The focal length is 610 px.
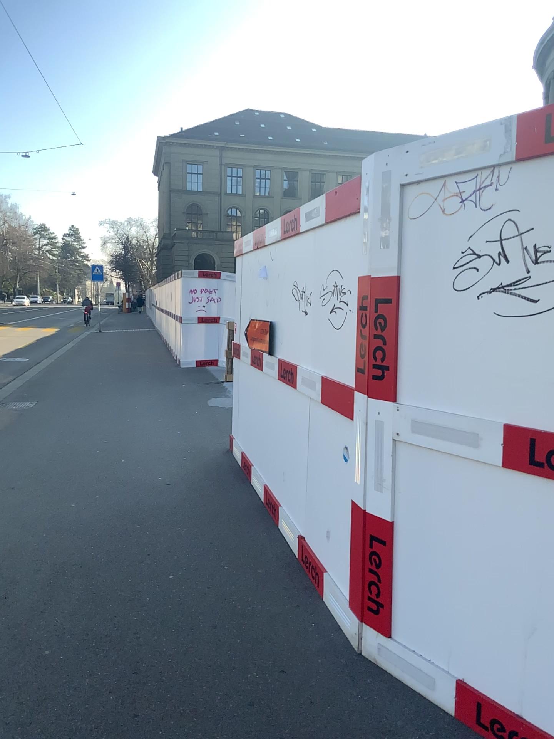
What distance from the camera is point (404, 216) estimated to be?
237 cm

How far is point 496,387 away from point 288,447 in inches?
79.4

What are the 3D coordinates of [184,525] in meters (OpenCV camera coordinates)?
(-0.62, 1.05, 4.13)

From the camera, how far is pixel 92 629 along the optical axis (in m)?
2.85

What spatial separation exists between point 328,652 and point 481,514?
103 centimetres

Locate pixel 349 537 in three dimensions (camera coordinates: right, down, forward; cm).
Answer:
(32, 74, 270)

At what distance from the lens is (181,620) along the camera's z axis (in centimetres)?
294

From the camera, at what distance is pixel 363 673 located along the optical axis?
2.55m

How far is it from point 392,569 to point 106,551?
74.6 inches

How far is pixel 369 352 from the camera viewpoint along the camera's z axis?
257 cm

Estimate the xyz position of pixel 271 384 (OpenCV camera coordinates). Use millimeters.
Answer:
(-41, 104, 4393)

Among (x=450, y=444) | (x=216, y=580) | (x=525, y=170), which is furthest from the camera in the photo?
(x=216, y=580)

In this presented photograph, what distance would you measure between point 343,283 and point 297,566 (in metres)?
1.64

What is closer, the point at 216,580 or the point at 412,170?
the point at 412,170

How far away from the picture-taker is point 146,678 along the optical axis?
2.49 metres

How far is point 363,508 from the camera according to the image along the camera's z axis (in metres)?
2.63

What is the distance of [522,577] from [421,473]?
51cm

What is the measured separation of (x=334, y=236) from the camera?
3.10 metres

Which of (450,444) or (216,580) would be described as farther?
(216,580)

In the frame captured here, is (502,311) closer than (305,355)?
Yes

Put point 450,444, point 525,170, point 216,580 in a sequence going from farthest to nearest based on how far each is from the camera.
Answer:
point 216,580 → point 450,444 → point 525,170

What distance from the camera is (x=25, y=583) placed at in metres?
3.26

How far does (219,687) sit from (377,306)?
64.9 inches
